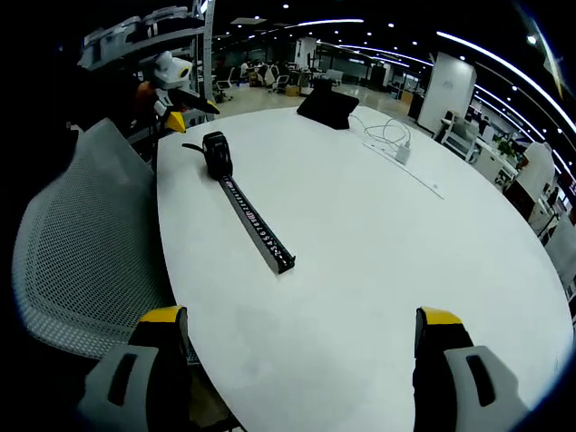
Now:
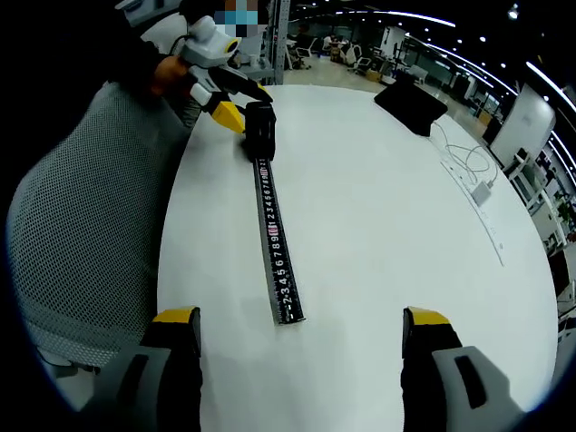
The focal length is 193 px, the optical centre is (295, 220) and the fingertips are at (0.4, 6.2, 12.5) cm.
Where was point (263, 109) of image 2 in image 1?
[217, 137]
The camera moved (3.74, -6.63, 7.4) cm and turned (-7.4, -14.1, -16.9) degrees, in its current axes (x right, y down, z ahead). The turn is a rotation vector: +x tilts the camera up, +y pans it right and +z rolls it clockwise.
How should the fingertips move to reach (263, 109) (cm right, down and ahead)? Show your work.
Match in image 1: (217, 137)
Lens distortion: too large to triangulate
Depth ≈ 24.6 cm
Right of the camera ≈ -4.7 cm
Down from the camera ≈ -16.2 cm
Offset = (right, down, depth) − fingertips = (-4.7, -16.2, 24.6) − (0.4, 6.2, 12.5) = (-5.1, -22.4, 12.1) cm
Would the fingertips close on that exact spot? no
